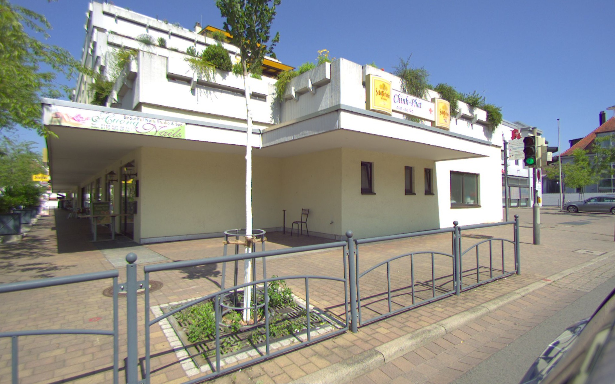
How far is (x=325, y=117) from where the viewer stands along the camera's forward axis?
6.88 meters

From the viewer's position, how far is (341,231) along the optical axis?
9.38 meters

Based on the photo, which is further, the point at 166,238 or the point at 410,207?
the point at 410,207

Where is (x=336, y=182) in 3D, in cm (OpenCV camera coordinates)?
(99, -18, 959)

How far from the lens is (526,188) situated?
3678cm

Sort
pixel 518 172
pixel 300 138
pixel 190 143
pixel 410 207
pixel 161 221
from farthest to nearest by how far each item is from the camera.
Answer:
pixel 518 172 → pixel 410 207 → pixel 161 221 → pixel 190 143 → pixel 300 138

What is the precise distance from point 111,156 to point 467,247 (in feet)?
37.5

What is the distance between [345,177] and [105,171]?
1159 cm

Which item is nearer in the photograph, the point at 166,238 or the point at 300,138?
the point at 300,138

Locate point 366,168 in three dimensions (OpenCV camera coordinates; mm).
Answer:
(2053, -617, 10379)

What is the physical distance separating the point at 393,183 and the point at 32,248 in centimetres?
1075

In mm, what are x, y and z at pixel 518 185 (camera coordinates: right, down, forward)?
(23941, -356, 35394)

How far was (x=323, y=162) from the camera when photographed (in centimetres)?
1005

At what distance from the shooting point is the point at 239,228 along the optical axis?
10726mm

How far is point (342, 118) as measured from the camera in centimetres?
650

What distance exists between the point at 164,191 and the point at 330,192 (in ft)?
16.1

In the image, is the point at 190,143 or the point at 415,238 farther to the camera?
the point at 415,238

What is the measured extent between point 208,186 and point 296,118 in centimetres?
406

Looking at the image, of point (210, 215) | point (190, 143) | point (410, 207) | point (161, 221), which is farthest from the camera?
point (410, 207)

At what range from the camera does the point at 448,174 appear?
43.3ft

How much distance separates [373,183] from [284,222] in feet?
11.6

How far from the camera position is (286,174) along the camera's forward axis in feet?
38.2

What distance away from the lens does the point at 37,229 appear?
14066mm
